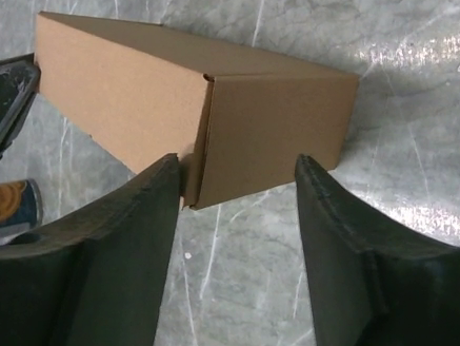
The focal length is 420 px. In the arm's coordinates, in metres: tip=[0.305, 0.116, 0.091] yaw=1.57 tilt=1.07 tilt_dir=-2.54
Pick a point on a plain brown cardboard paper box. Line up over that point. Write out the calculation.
Plain brown cardboard paper box: at (154, 91)
Where the gripper would land: (361, 142)
Gap right in the picture: about -0.037 m
Gap up in the picture: about 0.026 m
Picture right, in the arm's axes = (cos(yaw), sin(yaw)) = (cos(1.57), sin(1.57)) = (0.001, 1.000)
Picture up, in the arm's axes = (-sin(yaw), cos(yaw)) = (-1.000, 0.001)
Move = gap right * picture right + gap up * picture up = -0.037 * (0.001, 1.000) + 0.026 * (-1.000, 0.001) = (-0.026, -0.037) m
New position = tip + move = (0.305, 0.116) + (-0.026, -0.037) = (0.279, 0.079) m
Length of the move = sqrt((-0.026)^2 + (-0.037)^2) = 0.045 m
Already lined up (within 0.02 m)? 0.045 >= 0.02, so no
